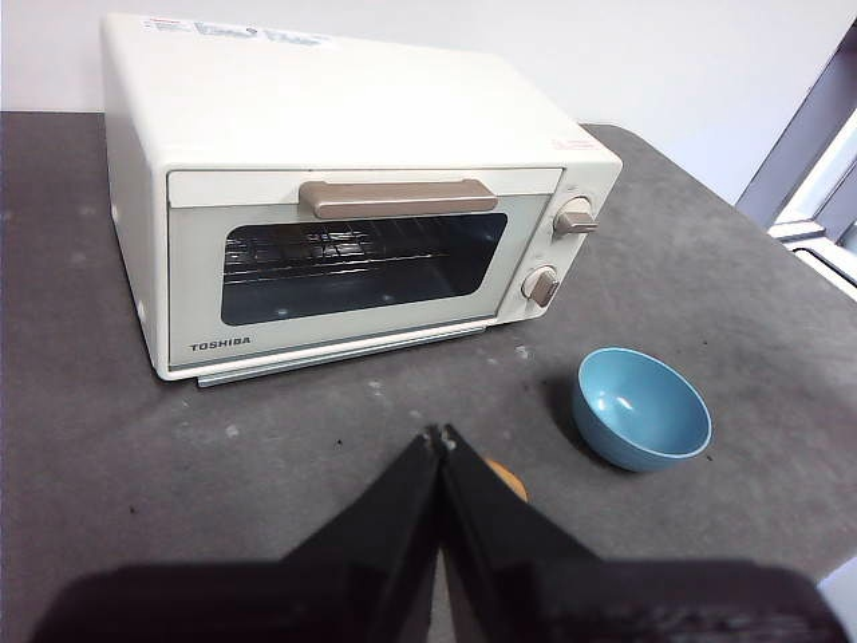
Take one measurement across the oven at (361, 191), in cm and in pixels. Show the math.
Real size ≈ 27.3 cm
Edges: (361, 40), (361, 354)
Size in pixels = 354 − 40 = 314 px
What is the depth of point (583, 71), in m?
1.07
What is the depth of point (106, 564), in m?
0.36
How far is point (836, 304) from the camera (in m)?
0.87
